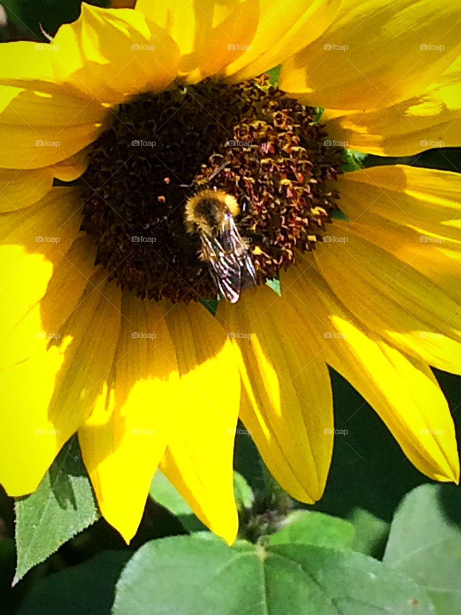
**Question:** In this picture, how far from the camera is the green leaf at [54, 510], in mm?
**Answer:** Approx. 175 millimetres

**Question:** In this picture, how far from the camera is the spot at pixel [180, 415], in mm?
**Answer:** Approx. 189 millimetres

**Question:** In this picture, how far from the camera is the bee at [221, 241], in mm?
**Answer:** Approx. 187 millimetres

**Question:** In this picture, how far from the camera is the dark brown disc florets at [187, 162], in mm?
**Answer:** Approx. 182 millimetres

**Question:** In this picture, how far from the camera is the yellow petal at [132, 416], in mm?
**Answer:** Approx. 186 millimetres

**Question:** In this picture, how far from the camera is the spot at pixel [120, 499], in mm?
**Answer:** Approx. 181 millimetres

